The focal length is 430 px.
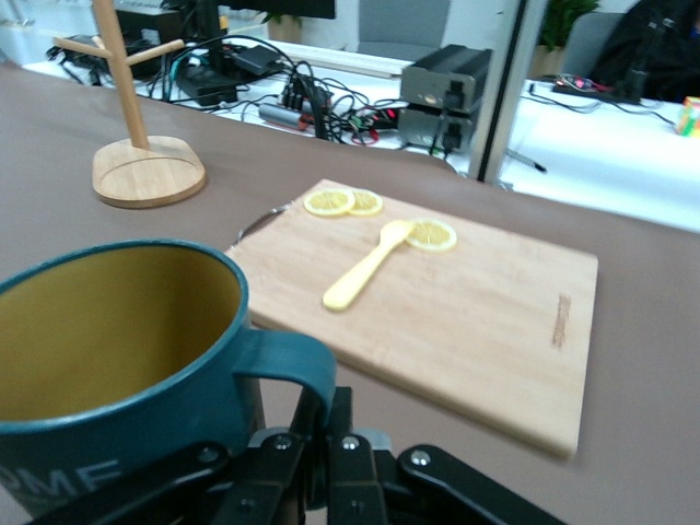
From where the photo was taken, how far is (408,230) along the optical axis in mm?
443

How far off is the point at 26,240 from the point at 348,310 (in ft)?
1.175

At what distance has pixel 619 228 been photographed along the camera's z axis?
0.510 metres

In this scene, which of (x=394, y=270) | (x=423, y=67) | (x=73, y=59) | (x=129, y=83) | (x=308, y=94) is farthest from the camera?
(x=73, y=59)

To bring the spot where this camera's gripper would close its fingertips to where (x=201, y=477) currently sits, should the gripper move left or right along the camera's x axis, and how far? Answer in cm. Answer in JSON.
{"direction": "left", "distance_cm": 2.7}

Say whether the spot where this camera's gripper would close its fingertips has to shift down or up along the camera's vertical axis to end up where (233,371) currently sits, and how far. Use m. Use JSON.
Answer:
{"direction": "up", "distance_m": 0.033}

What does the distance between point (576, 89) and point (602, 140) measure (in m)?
0.322

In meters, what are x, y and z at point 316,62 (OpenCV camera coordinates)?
(-0.102, -0.567, 1.172)

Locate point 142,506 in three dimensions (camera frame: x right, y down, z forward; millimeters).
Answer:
(-47, 54, 94)

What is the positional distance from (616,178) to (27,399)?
75.3cm

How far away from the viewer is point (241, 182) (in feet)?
1.876

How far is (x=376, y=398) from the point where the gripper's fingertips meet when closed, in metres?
0.150

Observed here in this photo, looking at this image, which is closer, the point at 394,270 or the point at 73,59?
the point at 394,270

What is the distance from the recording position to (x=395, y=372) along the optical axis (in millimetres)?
310

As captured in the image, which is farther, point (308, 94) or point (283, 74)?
point (283, 74)

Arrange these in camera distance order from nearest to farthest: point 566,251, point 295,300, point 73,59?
point 295,300
point 566,251
point 73,59

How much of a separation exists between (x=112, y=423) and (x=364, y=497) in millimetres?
59

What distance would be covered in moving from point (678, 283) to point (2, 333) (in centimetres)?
53.3

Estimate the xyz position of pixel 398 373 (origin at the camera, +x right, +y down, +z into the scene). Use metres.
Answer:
(0.033, 0.078, 0.309)

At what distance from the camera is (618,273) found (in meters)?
0.439

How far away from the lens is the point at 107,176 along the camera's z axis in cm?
54.8

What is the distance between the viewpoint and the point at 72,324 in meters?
0.146

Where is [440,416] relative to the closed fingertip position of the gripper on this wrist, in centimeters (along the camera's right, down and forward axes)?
(7.2, 4.3, 13.5)

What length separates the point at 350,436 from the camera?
0.124 m

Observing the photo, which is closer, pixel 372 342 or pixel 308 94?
pixel 372 342

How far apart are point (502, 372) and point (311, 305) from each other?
0.160m

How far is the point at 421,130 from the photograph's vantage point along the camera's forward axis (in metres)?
0.705
